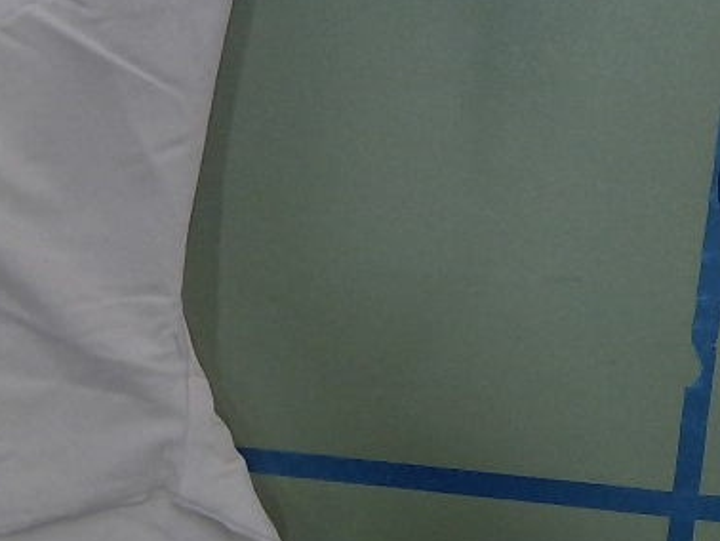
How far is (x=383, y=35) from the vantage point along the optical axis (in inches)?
12.90

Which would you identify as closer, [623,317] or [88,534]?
[623,317]

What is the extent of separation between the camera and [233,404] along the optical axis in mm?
343

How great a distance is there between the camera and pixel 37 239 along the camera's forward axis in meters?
0.340

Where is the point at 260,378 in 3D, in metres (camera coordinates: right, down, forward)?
(-0.038, 0.041, 0.342)

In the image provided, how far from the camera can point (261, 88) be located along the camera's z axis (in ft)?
1.093

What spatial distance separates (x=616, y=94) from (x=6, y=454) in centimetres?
26.8

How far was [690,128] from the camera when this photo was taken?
0.320 meters

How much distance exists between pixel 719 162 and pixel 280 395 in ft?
0.614

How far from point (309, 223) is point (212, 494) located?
0.108 meters

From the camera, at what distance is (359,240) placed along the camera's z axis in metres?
0.334

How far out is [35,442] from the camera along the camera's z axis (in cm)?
34.6

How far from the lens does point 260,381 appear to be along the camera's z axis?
342mm

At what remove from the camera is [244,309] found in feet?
1.116

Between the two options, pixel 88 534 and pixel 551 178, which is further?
pixel 88 534

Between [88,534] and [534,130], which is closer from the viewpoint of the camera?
[534,130]

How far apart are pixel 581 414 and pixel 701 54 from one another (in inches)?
5.60

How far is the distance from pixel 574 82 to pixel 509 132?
30 millimetres

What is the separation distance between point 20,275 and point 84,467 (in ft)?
0.253

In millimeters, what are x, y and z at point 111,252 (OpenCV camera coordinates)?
(-93, -7, 337)

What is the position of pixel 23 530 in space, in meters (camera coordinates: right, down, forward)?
(-0.128, 0.100, 0.350)
